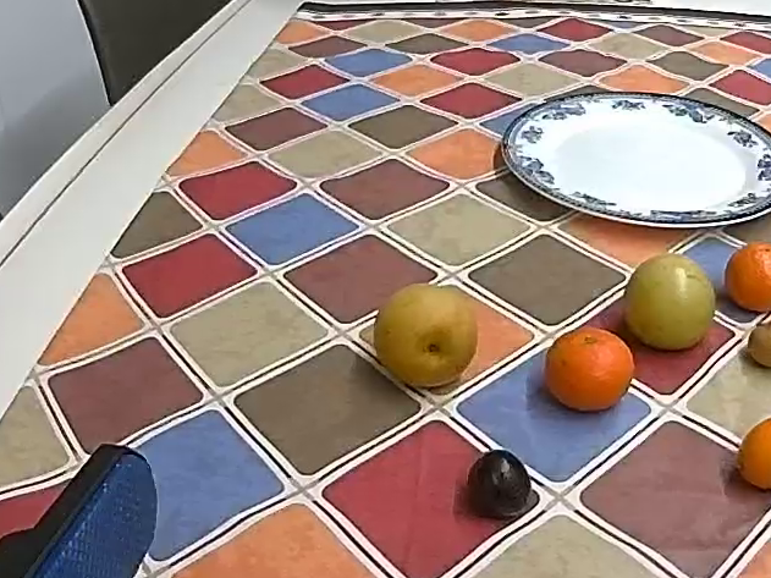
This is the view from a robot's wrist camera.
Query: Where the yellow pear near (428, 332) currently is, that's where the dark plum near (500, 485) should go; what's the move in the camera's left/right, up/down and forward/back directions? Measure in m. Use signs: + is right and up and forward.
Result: (-0.030, 0.055, 0.051)
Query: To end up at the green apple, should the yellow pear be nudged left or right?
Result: right
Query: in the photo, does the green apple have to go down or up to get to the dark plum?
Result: down
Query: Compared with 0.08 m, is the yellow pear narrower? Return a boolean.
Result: True
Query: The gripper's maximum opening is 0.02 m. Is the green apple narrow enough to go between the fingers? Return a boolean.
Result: False
